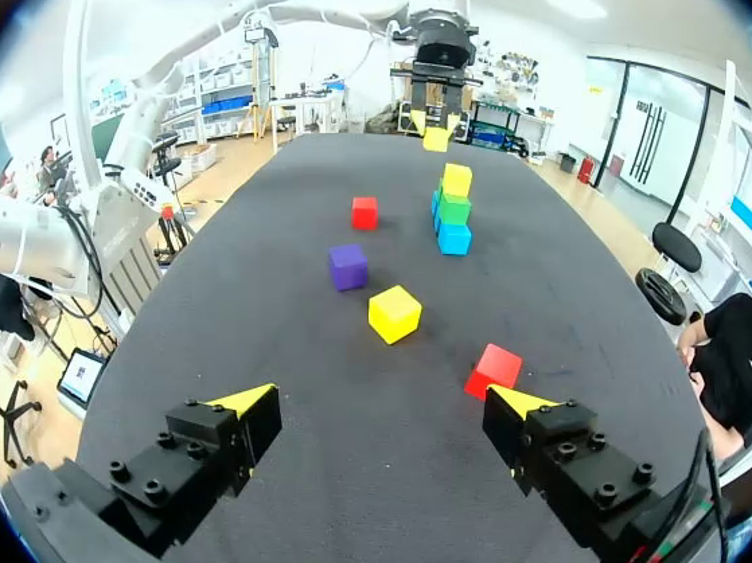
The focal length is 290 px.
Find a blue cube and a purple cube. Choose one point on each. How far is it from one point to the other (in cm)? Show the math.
Blue cube: at (454, 238), depth ≈ 31.7 cm
Purple cube: at (349, 265), depth ≈ 25.3 cm
Gap across the image ≈ 11.5 cm
Depth gap = 31.7 − 25.3 = 6.4 cm
Straight-line distance = √(gap across the image² + depth gap²) = √(11.5² + 6.4²) = 13.2 cm
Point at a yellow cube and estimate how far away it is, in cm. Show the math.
Pixel: (393, 309)
Edges: (376, 296), (412, 331)
Size in the image = √((412 − 376)² + (331 − 296)²) = 50 px
Physical size ≈ 4.1 cm
Distance from the camera = focal length × physical size ÷ size in the image = 290 × 4.1 ÷ 50 = 23.8 cm
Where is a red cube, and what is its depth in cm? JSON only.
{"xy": [498, 367], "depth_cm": 18.5}
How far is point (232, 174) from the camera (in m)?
2.426
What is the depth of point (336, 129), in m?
3.233
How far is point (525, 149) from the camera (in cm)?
366.1
